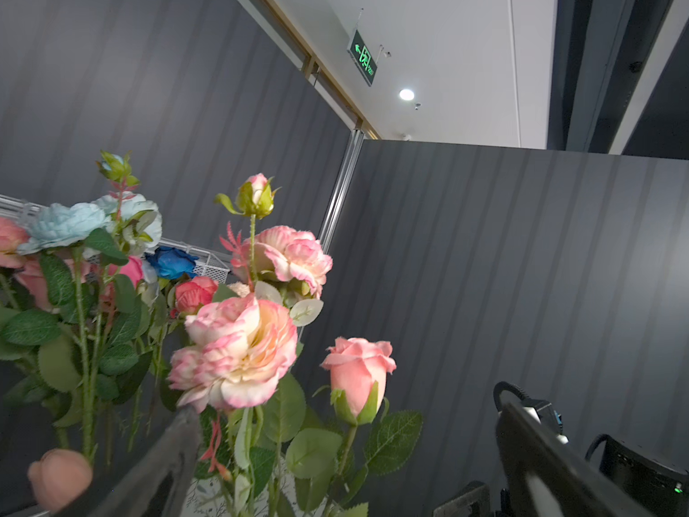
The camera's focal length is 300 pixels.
**How far should the end effector advance along its axis to be level with the stem at x=2, y=278?
A: 47.8 cm
B: 12.3 cm
C: 19.4 cm
D: 30.4 cm**
C

**how much the gripper must go left-right, up-down and front-back for touching the pink tulip at x=59, y=474?
A: left: 24.1 cm / up: 18.4 cm / forward: 8.8 cm
B: left: 24.1 cm / down: 18.4 cm / forward: 8.8 cm
C: right: 24.1 cm / down: 18.4 cm / forward: 8.8 cm
D: right: 24.1 cm / up: 18.4 cm / forward: 8.8 cm**
B

**Estimate the distance from the fingertips to the pink bloom at x=358, y=362.
A: 6.9 cm
B: 30.0 cm
C: 14.4 cm**
C

**Give the lateral move that would center the gripper on the stem at x=2, y=278.
A: right: 33.5 cm
B: left: 33.5 cm**
B

